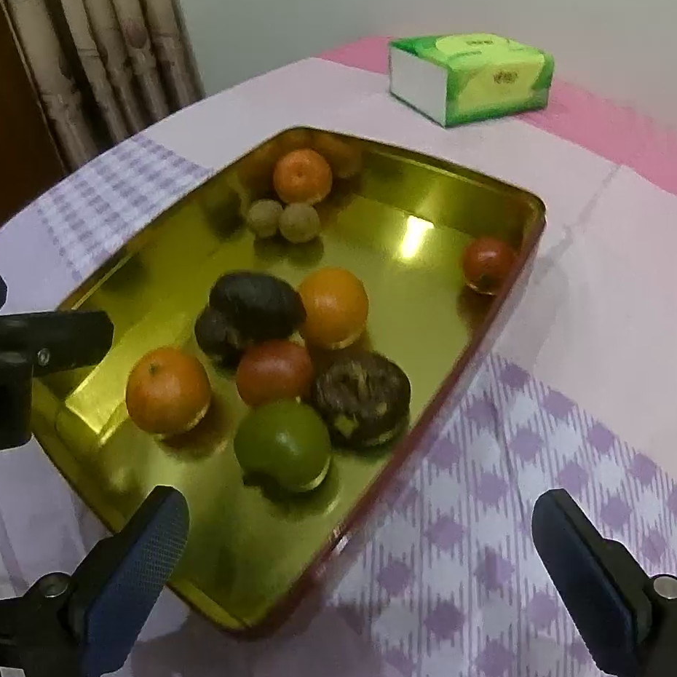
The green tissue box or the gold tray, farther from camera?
the green tissue box
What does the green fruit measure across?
about 3.5 centimetres
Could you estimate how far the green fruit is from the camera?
about 15.8 centimetres
